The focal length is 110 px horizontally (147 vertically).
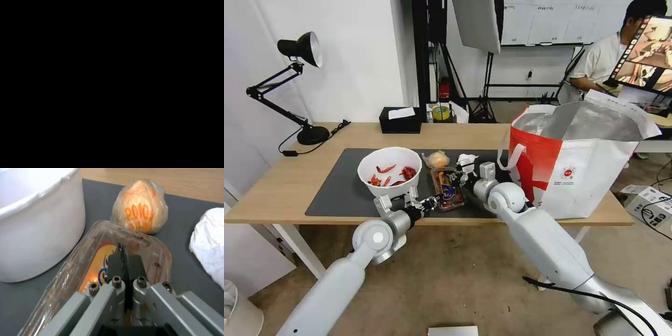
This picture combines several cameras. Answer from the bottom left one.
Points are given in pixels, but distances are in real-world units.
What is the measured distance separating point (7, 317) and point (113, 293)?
16.3 cm

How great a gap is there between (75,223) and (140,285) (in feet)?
0.465

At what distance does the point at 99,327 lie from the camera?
0.063 m

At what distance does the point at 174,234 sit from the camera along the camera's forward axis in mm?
188

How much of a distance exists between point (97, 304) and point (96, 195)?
0.287 m

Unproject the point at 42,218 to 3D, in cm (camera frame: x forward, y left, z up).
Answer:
(13.7, 8.5, 3.0)

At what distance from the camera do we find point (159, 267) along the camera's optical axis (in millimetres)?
152

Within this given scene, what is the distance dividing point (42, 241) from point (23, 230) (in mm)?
25

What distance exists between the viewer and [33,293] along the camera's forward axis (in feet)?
0.539

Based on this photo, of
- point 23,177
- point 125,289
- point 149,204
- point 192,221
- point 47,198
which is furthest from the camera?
point 23,177

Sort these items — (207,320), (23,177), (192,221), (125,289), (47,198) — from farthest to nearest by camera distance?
(23,177) > (192,221) > (47,198) > (125,289) > (207,320)

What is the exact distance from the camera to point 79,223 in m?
0.202

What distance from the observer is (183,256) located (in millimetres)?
162

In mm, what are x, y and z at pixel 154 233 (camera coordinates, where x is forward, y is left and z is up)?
(196, -72, 23)

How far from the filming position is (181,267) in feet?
0.499

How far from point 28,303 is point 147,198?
202mm

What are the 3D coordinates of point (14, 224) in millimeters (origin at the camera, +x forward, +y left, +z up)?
(120, 103, 21)

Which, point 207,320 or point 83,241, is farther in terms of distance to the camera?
point 83,241

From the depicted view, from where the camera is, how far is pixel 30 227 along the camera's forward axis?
0.431ft

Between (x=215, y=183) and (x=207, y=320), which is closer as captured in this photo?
(x=207, y=320)

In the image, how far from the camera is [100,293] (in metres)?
0.077

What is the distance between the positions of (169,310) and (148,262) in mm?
97

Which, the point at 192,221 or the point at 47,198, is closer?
the point at 47,198
